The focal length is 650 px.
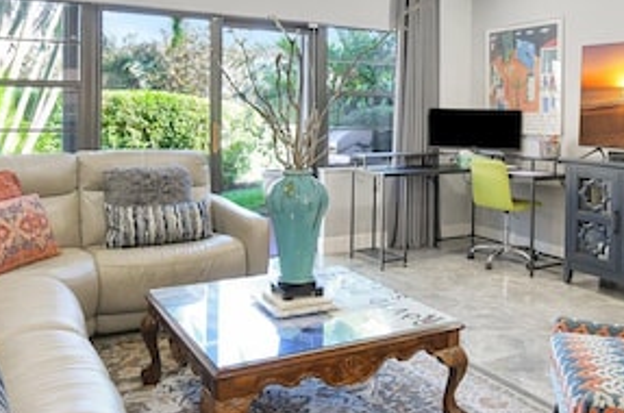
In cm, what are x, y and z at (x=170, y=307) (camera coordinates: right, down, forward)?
(-56, 39, 275)

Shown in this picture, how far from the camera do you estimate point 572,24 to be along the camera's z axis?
483cm

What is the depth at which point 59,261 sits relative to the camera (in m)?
3.43

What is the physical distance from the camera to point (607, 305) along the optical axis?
405 centimetres

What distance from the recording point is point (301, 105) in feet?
17.6

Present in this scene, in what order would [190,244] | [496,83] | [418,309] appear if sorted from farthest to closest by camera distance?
[496,83], [190,244], [418,309]

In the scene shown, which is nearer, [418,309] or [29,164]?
[418,309]

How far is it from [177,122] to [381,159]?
1.87 metres

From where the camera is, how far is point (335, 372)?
2.32 metres

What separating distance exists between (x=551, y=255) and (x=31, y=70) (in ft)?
13.6

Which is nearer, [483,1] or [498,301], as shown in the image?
[498,301]

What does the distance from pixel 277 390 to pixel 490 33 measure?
13.3 ft

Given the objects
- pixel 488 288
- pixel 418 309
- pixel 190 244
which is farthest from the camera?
pixel 488 288

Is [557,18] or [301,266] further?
[557,18]

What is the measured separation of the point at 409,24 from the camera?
18.1ft

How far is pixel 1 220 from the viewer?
3.34 m

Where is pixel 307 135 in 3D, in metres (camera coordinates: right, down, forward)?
(-0.01, -0.30, 2.66)

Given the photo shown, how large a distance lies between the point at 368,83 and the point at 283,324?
3550mm

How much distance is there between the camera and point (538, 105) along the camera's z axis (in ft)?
17.2

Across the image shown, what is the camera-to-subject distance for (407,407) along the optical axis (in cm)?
273

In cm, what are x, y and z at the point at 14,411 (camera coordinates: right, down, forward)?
(-76, 52, 184)

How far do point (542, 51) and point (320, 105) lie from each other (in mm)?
1914

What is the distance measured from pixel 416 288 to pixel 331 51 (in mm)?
2170
